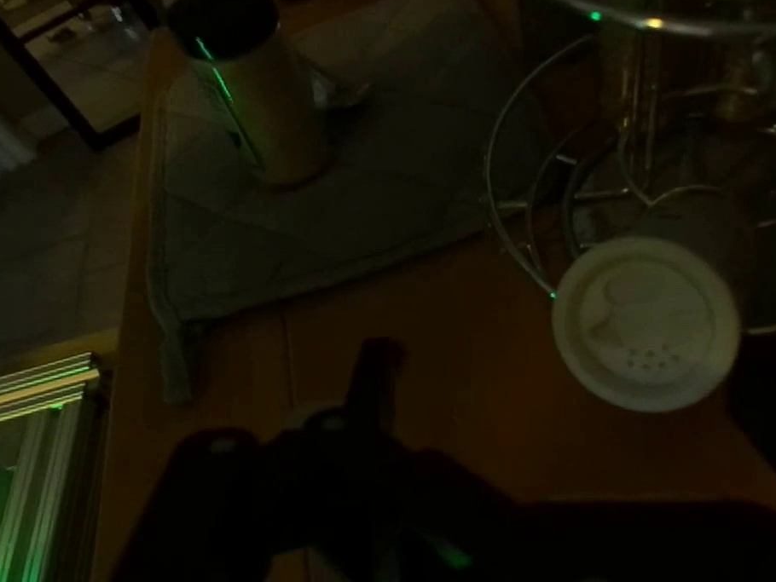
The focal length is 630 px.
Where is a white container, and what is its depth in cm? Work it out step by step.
Position in the image: (650, 291)
Edges: (617, 239), (721, 380)
Apparent size = √((721 − 617)² + (380 − 239)²) = 175 px
Real size ≈ 3.3 cm
Depth = focal length × real size / apparent size = 630 × 3.3 / 175 = 11.9 cm
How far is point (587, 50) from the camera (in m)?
0.340
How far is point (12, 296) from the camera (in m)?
1.569
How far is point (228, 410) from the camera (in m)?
0.253
